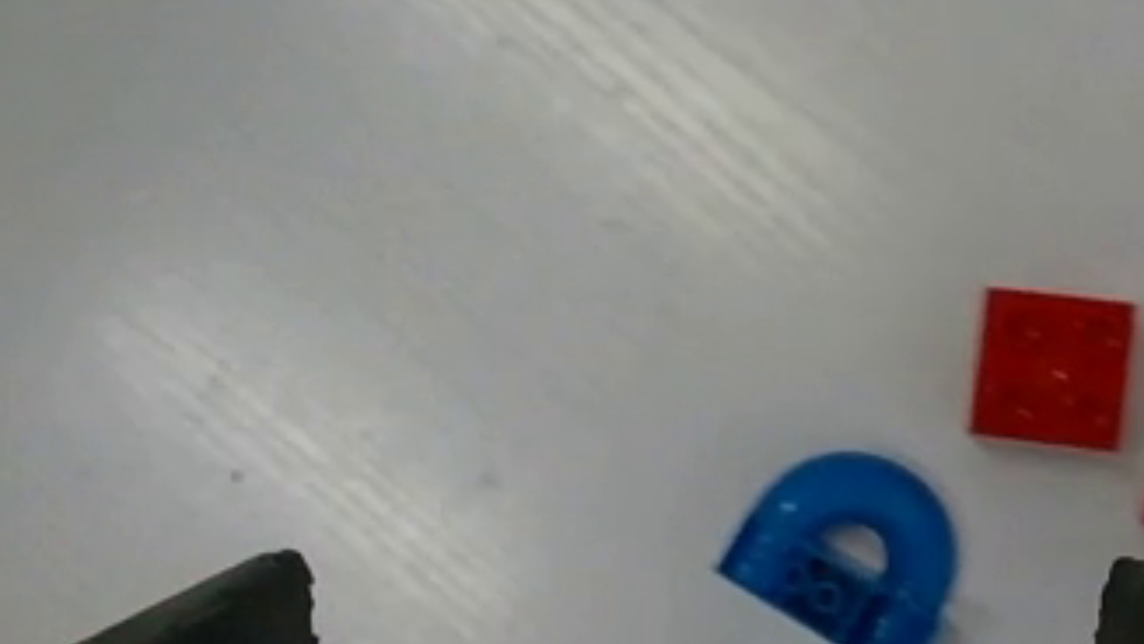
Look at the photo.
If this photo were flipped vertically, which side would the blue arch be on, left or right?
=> Right
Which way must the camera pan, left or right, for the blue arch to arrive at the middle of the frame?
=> Right
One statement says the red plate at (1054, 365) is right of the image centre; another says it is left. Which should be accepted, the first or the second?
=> The first
